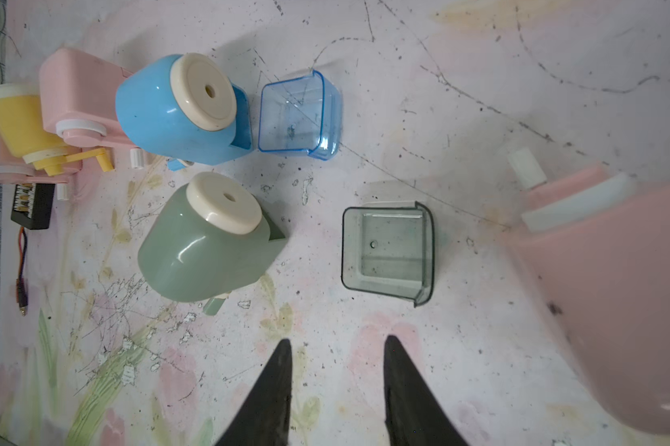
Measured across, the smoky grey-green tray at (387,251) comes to 6.6 cm.
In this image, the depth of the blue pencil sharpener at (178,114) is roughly 17.7 cm.
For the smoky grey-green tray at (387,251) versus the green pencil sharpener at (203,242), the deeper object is the smoky grey-green tray.
